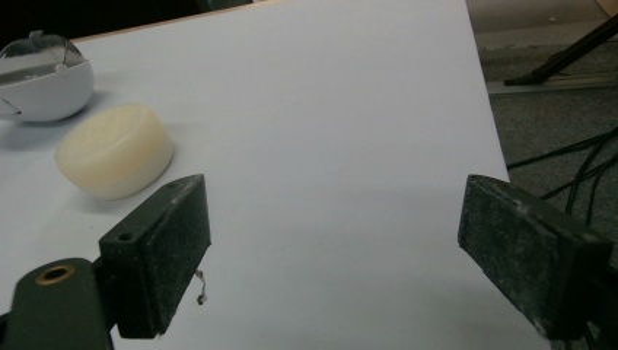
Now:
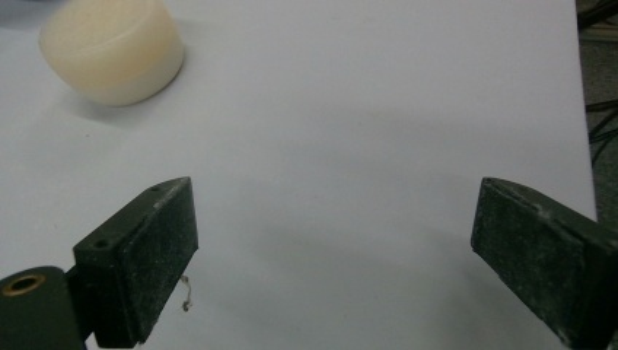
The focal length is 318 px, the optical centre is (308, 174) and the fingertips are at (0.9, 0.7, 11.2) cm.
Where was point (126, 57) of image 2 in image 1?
[124, 156]
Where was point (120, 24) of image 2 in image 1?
[119, 132]
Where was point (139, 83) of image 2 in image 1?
[135, 177]
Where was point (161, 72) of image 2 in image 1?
[153, 165]
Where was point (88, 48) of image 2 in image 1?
[93, 154]
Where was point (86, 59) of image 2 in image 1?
[92, 162]
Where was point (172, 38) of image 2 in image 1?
[163, 137]
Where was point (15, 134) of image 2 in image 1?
[28, 236]
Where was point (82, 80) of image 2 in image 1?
[89, 180]
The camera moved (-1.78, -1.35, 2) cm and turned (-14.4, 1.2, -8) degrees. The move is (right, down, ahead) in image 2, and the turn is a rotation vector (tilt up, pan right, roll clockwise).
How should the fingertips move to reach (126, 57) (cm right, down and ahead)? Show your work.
Same point in image 1: (124, 156)
Lens distortion: small, but the parallax is too slight for a reliable depth
Depth by eye ≈ 15.0 cm
Right of the camera = (x − centre x) × depth ÷ focal length = (126 − 308) × 15.0 ÷ 318 = -8.6 cm
Down from the camera = (y − centre y) × depth ÷ focal length = (57 − 174) × 15.0 ÷ 318 = -5.5 cm
Offset = (right, down, depth) − fingertips = (-8.6, -5.5, 15.0) − (0.9, 0.7, 11.2) = (-9.5, -6.2, 3.8) cm
Would closing now pinch that exact spot? no
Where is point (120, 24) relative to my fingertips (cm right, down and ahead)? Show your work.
Same point in image 1: (119, 132)
Lens distortion: small, but the parallax is too slight for a reliable depth
Depth by eye ≈ 15.1 cm
Right of the camera = (x − centre x) × depth ÷ focal length = (120 − 308) × 15.1 ÷ 318 = -8.9 cm
Down from the camera = (y − centre y) × depth ÷ focal length = (24 − 174) × 15.1 ÷ 318 = -7.1 cm
Offset = (right, down, depth) − fingertips = (-8.9, -7.1, 15.1) − (0.9, 0.7, 11.2) = (-9.8, -7.8, 3.9) cm
Would closing now pinch that exact spot? no
